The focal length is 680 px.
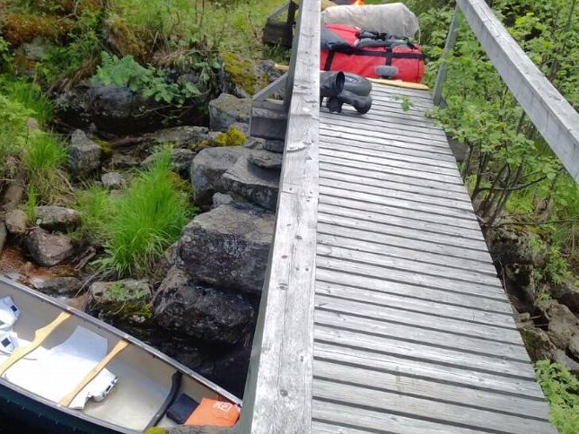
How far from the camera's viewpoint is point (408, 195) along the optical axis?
441cm

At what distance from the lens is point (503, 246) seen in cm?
629

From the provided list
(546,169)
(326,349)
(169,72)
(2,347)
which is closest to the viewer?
(326,349)

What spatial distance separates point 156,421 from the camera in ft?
18.1

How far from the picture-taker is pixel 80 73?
9278 mm

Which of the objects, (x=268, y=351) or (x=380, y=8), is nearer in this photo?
(x=268, y=351)

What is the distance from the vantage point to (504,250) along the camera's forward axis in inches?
248

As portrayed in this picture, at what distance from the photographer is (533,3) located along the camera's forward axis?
4986 mm

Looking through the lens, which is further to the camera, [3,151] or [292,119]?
[3,151]

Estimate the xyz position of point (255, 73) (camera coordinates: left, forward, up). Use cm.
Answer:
(49, 955, 202)

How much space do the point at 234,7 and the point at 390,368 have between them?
941 cm

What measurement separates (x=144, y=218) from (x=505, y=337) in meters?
4.36

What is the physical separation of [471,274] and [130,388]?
3.38 metres

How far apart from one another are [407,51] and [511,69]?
2.96 metres

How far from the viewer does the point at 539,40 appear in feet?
15.5

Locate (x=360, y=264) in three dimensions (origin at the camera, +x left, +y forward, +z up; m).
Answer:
(-0.37, 3.60, -0.25)

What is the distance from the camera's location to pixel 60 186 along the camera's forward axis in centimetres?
804

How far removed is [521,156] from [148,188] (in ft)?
12.5

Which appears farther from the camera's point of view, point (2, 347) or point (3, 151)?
point (3, 151)

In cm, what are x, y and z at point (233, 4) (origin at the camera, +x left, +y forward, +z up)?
(94, 1134, 358)

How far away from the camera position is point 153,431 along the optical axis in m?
4.35

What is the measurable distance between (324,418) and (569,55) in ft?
11.2

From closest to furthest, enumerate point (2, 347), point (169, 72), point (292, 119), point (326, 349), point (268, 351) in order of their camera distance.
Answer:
point (268, 351)
point (326, 349)
point (292, 119)
point (2, 347)
point (169, 72)
